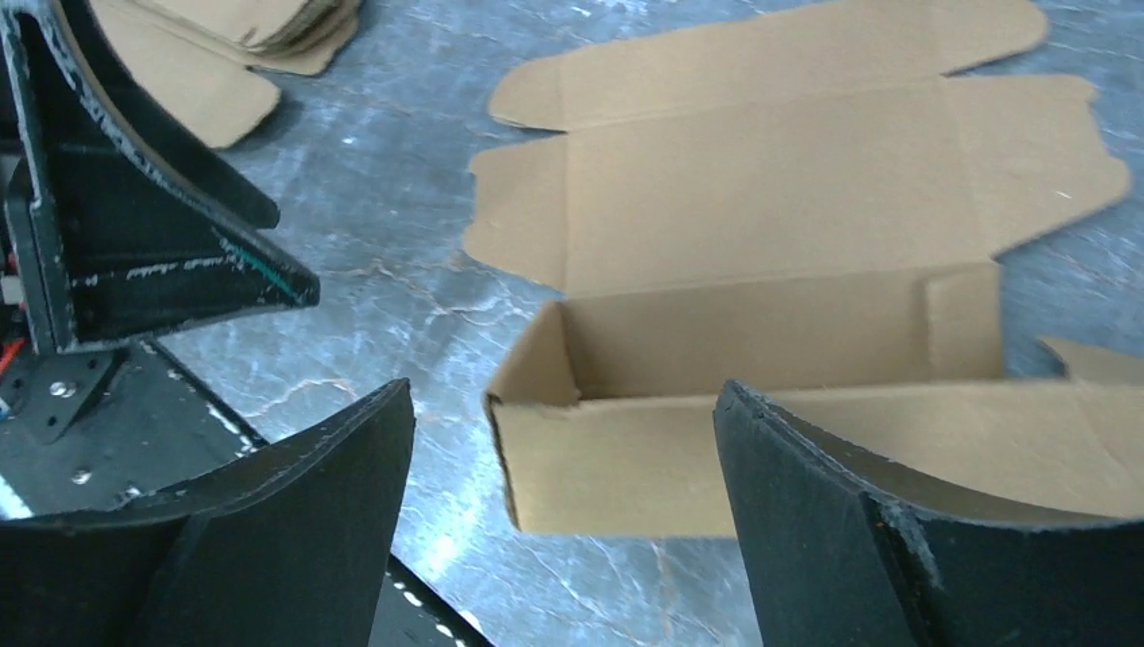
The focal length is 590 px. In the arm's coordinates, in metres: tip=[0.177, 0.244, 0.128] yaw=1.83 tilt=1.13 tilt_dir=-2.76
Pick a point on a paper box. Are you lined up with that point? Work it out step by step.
Paper box: pixel (768, 205)
Going straight down, the gripper lands at: (632, 421)
Gap right in the picture ≈ 0.065 m
Gap up in the picture ≈ 0.098 m
Picture right, in the arm's axes = (cos(yaw), sin(yaw)) = (cos(1.83), sin(1.83)) = (-0.256, 0.967)
Picture up, in the arm's axes = (-sin(yaw), cos(yaw)) = (-0.967, -0.256)
Move = gap right * picture right + gap up * picture up = 0.065 * (-0.256, 0.967) + 0.098 * (-0.967, -0.256) = (-0.111, 0.038) m
New position = tip + move = (0.177, 0.244) + (-0.111, 0.038) = (0.066, 0.282) m
Distance to move = sqrt((-0.111)^2 + 0.038^2) = 0.117 m
Lined up (within 0.02 m)? 0.117 >= 0.02, so no
